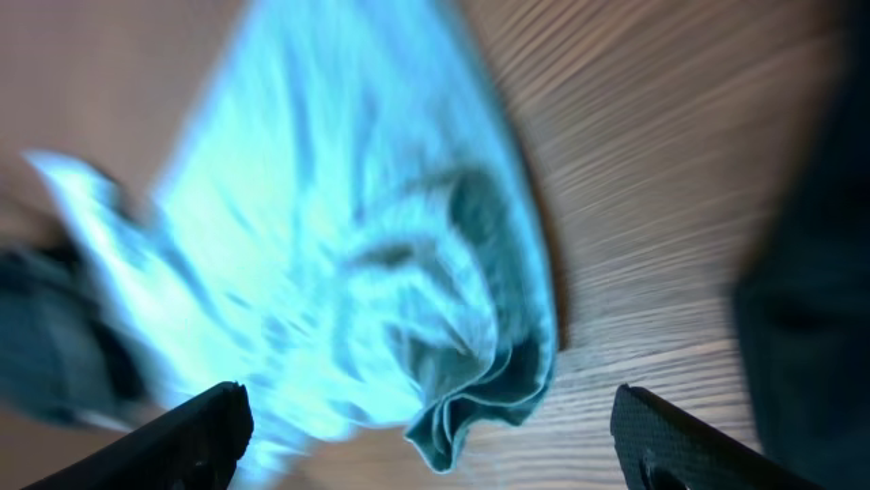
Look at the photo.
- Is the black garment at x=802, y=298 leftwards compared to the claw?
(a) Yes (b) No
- b
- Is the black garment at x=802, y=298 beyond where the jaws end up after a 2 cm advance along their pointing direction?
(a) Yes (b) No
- a
